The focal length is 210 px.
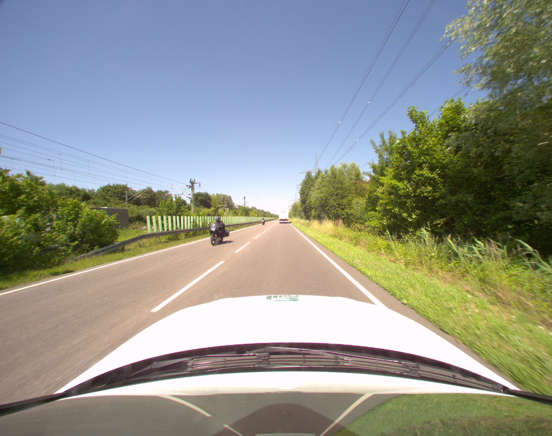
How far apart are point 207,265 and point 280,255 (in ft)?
9.40

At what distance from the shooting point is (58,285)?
4.98 m

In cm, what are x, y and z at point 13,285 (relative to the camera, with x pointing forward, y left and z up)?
(510, 659, -167)

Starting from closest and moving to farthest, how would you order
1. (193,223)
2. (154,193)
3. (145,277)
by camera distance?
(145,277) → (193,223) → (154,193)

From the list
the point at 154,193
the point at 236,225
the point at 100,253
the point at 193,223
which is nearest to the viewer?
the point at 100,253

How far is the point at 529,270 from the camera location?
4484mm

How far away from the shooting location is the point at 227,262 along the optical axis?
7.24 m

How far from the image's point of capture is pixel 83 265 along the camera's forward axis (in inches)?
287

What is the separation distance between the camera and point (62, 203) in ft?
36.7

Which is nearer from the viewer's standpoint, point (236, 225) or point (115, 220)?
point (115, 220)

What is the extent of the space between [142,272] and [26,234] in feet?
13.0

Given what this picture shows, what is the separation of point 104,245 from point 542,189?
17.7 meters

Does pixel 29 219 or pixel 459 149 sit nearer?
pixel 459 149

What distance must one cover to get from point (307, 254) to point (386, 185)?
6293mm

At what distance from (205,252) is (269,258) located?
358 centimetres

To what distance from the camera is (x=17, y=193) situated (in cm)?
891

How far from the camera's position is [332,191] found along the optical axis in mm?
26114

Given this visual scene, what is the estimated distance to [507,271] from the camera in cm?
520

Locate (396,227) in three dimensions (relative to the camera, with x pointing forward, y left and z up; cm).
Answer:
(1240, -698, -65)

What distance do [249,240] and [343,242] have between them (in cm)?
643

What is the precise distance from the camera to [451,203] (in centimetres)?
867

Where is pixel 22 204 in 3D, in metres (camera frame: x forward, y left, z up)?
(8.76, 10.92, 0.50)

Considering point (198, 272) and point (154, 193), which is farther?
point (154, 193)
